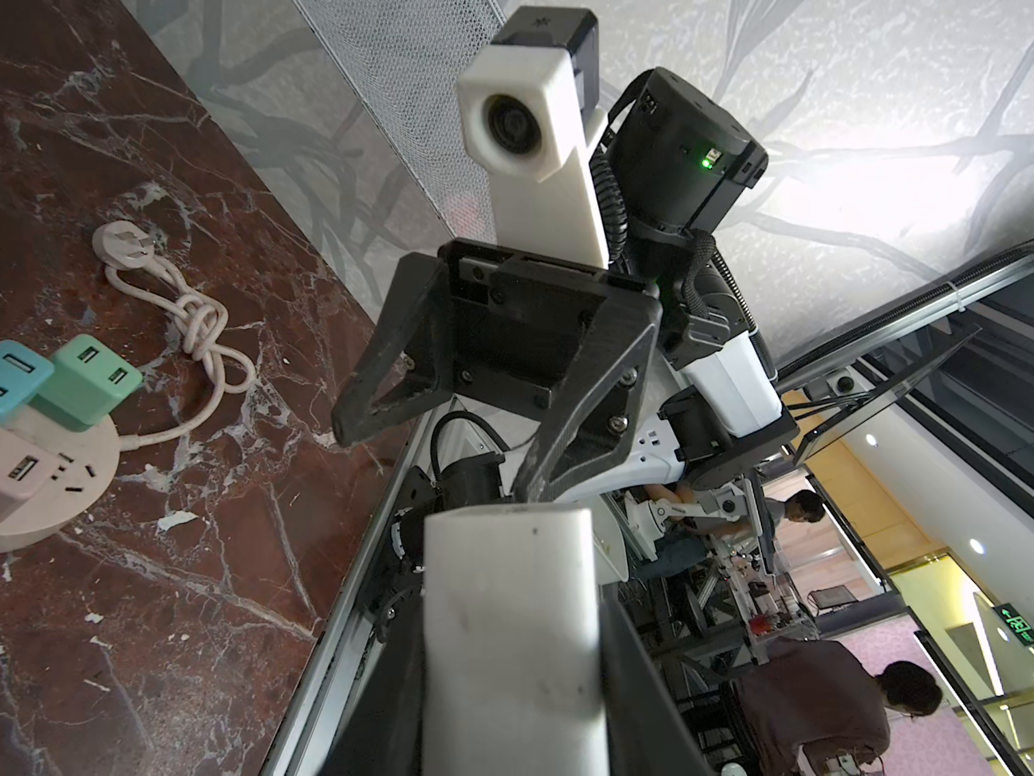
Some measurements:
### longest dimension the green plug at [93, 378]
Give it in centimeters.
5.2

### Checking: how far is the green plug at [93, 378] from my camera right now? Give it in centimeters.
27.4

